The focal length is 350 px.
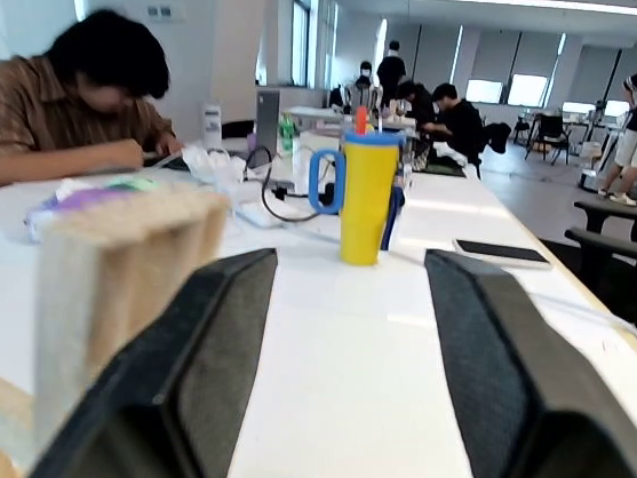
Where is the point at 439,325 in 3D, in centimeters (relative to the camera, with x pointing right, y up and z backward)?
(3.1, -2.2, -8.7)

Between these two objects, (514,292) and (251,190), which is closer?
(514,292)

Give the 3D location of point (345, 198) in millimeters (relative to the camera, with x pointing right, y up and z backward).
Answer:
(41, 60, -513)

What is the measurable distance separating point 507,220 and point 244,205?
0.612 metres

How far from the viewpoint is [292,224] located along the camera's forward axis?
701 mm

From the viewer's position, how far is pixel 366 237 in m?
0.524

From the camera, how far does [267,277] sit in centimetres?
9.0

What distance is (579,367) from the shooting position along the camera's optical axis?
0.180 ft

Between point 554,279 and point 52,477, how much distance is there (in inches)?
24.99

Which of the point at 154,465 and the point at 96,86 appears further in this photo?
the point at 96,86

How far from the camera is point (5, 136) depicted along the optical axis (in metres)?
0.852

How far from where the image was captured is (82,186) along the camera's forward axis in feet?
1.918

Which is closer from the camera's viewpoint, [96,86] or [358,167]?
[358,167]

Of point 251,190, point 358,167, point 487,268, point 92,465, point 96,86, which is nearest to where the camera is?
point 92,465

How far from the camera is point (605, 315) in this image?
0.446 metres

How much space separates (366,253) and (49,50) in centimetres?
100.8

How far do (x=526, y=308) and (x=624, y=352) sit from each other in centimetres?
45.9

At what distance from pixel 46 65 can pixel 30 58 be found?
0.040m

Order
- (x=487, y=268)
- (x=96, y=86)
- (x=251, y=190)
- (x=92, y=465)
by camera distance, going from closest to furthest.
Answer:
(x=92, y=465)
(x=487, y=268)
(x=251, y=190)
(x=96, y=86)

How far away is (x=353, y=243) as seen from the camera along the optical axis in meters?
0.533

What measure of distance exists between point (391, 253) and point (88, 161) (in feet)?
2.647

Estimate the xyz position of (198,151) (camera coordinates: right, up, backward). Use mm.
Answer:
(-312, 228, -936)

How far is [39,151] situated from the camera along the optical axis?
930 mm
